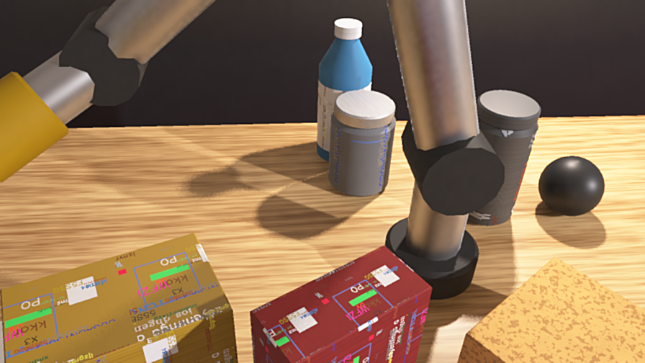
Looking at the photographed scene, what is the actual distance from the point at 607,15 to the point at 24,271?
995mm

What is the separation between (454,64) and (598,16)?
748mm

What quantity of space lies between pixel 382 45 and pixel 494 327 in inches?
26.09

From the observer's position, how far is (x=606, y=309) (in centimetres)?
40.4

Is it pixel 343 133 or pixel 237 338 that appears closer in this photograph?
pixel 237 338

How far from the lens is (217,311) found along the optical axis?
265mm

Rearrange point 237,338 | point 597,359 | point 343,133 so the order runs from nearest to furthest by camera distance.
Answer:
1. point 597,359
2. point 237,338
3. point 343,133

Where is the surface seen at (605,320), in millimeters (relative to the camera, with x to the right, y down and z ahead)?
(210, 104, 395)

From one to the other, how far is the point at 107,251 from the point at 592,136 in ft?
2.101

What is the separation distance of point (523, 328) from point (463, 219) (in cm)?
10.8

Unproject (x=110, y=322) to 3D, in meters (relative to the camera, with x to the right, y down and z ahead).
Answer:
(-0.103, 0.068, 0.258)

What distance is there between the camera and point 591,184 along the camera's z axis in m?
0.552

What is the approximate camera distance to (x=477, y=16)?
937mm

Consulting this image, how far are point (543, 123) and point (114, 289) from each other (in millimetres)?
666

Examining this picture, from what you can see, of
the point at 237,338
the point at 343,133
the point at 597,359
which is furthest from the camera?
the point at 343,133

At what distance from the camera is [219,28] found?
0.903m

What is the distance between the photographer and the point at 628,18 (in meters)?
0.967

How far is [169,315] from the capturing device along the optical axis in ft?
0.862

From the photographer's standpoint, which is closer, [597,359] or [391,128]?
[597,359]

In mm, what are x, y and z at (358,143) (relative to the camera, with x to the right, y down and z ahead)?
(38, -40, 564)

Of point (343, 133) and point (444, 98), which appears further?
point (343, 133)

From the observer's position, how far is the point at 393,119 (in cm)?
58.2

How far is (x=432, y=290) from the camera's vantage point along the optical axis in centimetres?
47.8
